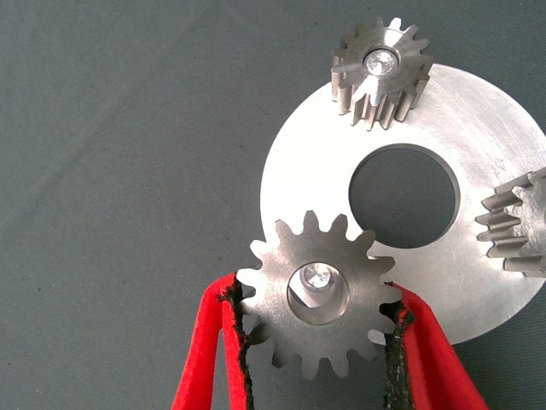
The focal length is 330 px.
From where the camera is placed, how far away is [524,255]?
0.12 m

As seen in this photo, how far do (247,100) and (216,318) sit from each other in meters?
0.13

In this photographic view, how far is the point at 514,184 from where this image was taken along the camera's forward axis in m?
0.13

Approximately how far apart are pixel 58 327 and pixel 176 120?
0.13m

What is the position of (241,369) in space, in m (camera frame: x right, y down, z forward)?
(-0.008, 0.034, 0.071)

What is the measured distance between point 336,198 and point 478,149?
2.73 inches

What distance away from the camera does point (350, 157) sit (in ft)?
0.53

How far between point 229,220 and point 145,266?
5.1 cm

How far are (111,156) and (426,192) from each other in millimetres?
171

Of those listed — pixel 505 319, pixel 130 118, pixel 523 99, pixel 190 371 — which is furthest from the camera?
pixel 130 118

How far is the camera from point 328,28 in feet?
0.60

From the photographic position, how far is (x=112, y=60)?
0.654 feet

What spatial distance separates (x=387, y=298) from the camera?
0.08 m

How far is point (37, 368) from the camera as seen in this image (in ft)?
0.57

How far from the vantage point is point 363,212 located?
0.535ft

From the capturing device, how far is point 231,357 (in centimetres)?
7.2

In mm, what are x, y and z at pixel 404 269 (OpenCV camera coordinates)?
(57, 28, 149)

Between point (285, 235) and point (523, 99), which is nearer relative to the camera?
point (285, 235)

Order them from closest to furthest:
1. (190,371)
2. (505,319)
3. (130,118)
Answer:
1. (190,371)
2. (505,319)
3. (130,118)

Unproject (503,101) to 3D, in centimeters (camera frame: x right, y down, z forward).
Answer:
(10.6, -5.1, 15.5)

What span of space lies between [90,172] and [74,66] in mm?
72

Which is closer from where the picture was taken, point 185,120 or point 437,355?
point 437,355
